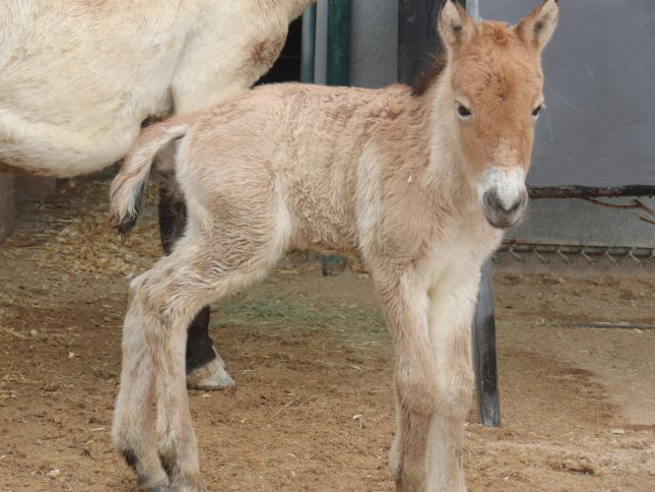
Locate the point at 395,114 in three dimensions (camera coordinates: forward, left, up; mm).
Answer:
(4067, -252, 487)

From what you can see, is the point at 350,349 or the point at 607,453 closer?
the point at 607,453

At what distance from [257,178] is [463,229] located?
0.77 metres

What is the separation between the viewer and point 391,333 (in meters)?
3.76

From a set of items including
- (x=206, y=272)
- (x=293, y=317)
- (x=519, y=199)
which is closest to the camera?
(x=519, y=199)

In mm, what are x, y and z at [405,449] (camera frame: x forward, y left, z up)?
(3733, -266, -692)

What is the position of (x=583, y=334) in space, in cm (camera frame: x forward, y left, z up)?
(636, -148, -51)

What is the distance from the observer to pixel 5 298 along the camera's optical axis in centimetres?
671

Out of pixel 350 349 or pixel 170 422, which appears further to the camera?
pixel 350 349

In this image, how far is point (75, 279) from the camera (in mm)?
7286

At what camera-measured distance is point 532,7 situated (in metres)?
4.90

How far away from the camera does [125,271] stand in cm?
746

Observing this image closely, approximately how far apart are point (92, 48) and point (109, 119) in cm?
31

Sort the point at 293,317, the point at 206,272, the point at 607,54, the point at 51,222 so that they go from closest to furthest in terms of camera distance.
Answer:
the point at 206,272 → the point at 607,54 → the point at 293,317 → the point at 51,222

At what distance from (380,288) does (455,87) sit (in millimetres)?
729

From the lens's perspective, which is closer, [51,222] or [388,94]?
[388,94]

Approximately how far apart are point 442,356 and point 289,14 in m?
2.17

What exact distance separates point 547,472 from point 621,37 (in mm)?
2122

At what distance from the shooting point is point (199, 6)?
4863 mm

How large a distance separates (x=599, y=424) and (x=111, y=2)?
281cm

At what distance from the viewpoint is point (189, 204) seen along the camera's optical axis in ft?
13.5

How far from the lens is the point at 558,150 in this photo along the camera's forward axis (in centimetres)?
525

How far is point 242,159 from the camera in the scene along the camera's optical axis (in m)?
4.00
